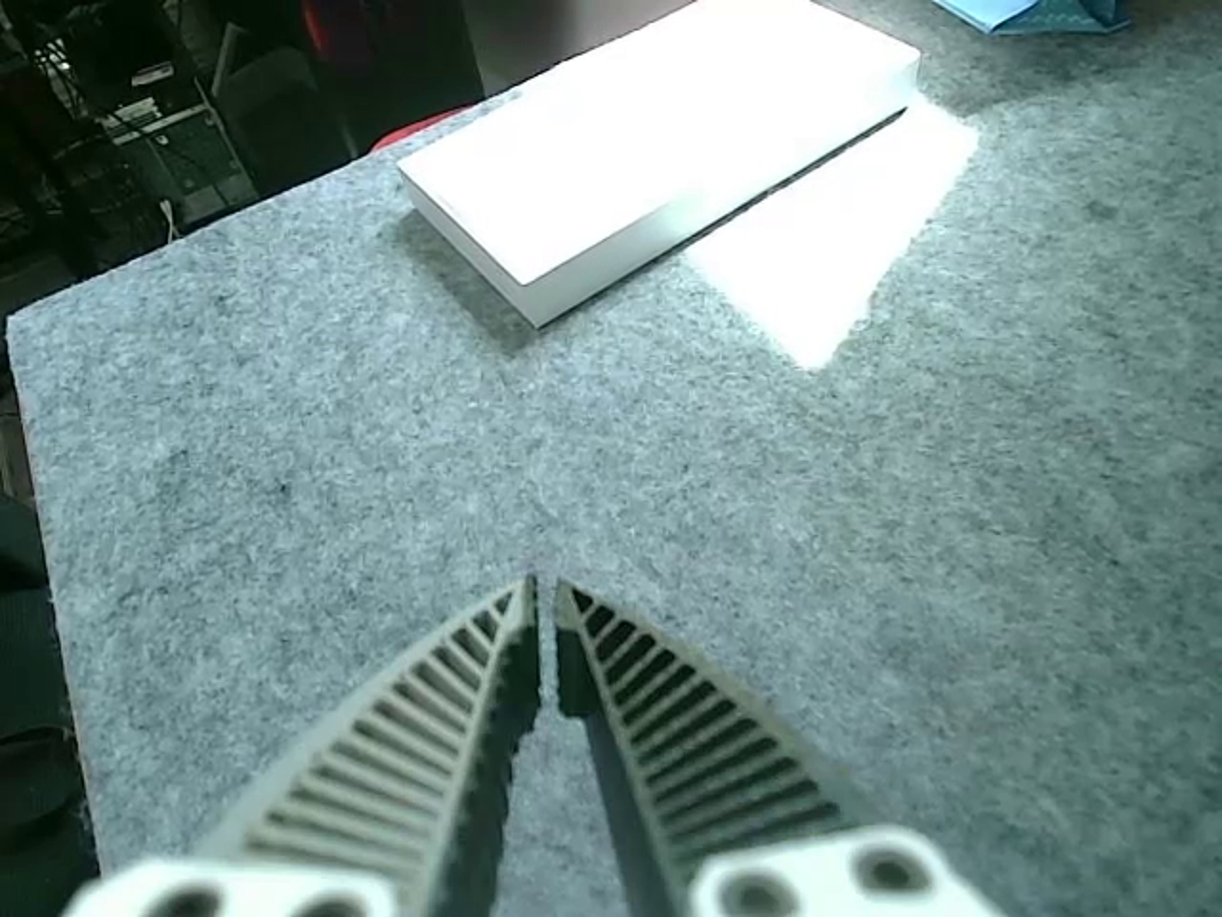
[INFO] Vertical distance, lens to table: 0.214 meters
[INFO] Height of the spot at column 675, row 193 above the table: 0.020 meters
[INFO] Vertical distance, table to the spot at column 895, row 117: 0.000 meters
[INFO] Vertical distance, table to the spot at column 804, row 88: 0.021 meters
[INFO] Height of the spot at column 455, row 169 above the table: 0.022 meters
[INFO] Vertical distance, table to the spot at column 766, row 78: 0.021 meters
